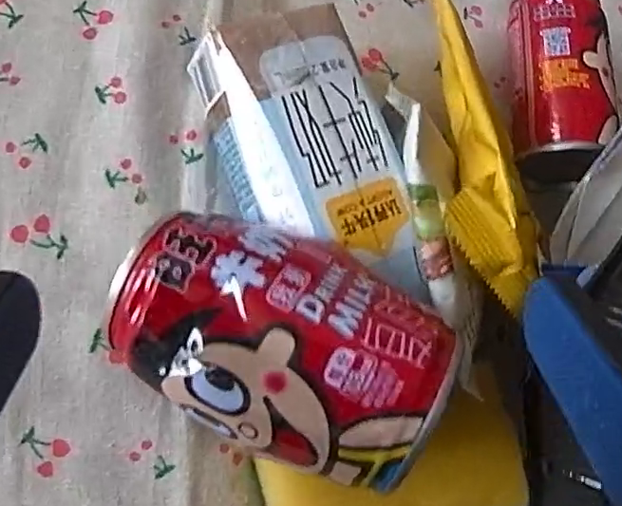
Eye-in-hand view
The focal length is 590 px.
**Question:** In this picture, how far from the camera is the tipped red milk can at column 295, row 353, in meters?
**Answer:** Around 0.137 meters

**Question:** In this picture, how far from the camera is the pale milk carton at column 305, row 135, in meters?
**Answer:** Around 0.174 meters

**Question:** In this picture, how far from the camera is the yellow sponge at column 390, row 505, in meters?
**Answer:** Around 0.174 meters

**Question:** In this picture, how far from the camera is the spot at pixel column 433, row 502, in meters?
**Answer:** Around 0.180 meters

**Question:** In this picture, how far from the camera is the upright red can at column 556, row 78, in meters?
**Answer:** Around 0.220 meters

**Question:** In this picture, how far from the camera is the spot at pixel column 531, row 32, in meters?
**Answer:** Around 0.232 meters

